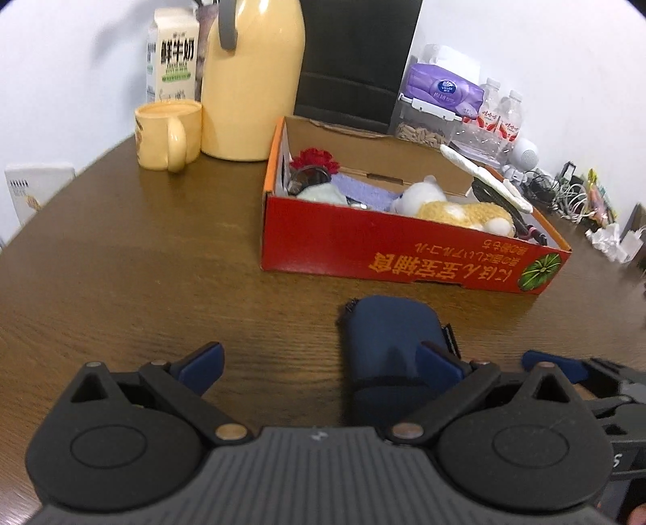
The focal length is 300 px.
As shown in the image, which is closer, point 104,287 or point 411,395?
point 411,395

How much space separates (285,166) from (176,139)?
133 mm

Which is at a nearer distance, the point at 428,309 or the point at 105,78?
the point at 428,309

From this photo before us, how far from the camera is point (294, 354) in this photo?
0.191 m

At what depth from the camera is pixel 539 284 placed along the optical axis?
28.0 centimetres

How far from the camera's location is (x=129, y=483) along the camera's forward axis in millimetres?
37

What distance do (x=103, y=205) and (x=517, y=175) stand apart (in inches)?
31.75

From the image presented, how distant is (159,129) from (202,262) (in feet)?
0.677

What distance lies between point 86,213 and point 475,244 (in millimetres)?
393

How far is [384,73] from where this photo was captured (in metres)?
0.425

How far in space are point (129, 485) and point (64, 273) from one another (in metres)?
0.249

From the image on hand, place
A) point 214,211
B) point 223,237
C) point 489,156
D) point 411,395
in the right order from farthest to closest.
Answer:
point 489,156 → point 214,211 → point 223,237 → point 411,395

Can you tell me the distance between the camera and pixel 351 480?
0.149 feet

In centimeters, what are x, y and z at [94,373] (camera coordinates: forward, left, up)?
(7.2, 7.2, -3.3)

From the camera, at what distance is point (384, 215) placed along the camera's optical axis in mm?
208

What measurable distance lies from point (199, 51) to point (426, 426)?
1.805 ft

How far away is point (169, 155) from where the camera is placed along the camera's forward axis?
0.986 feet

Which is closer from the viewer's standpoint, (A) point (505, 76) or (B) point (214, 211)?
(B) point (214, 211)

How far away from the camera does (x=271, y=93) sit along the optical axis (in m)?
0.343

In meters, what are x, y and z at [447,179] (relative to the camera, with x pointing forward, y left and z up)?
(0.433, -0.202, 0.143)

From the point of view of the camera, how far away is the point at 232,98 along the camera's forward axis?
332mm

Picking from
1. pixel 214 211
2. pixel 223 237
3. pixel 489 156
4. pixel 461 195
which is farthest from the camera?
pixel 489 156

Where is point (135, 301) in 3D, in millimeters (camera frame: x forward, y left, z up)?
(193, 138, -24)
